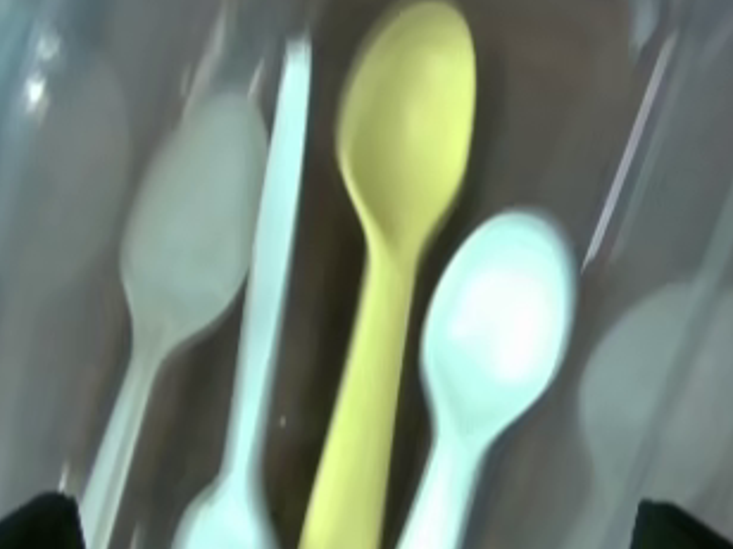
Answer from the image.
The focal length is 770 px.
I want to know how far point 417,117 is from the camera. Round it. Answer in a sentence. Its depth is about 18 centimeters.
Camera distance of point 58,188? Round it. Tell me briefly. 20 centimeters.
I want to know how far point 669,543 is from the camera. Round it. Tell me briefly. 8 centimeters from the camera.
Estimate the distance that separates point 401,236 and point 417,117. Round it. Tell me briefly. Estimated: 3 centimeters.
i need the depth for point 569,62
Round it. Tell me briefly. Depth: 19 centimeters.
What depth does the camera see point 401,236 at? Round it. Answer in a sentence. I'd say 19 centimeters.
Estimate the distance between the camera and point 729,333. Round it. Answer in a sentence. Its depth is about 19 centimeters.
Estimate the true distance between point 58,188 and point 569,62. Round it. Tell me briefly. Somewhere around 13 centimeters.
